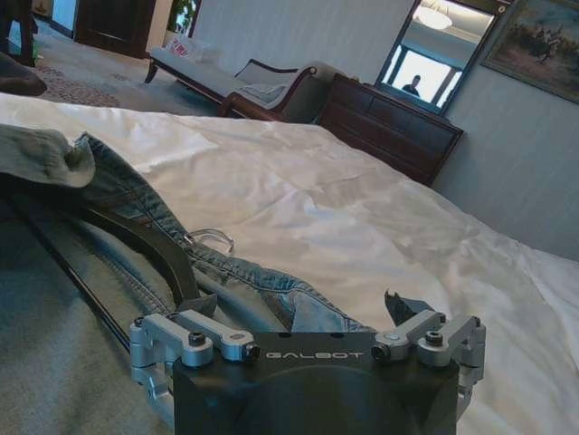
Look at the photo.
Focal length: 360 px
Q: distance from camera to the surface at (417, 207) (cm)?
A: 116.2cm or so.
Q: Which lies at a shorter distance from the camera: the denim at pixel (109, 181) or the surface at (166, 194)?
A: It's the denim at pixel (109, 181).
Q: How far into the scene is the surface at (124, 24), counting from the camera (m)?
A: 4.371m from the camera.
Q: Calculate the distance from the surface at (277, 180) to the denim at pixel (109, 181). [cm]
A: Straight line: 38.5cm.
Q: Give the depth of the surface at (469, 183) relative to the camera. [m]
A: 3.122m from the camera.
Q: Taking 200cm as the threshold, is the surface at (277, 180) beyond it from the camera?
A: no
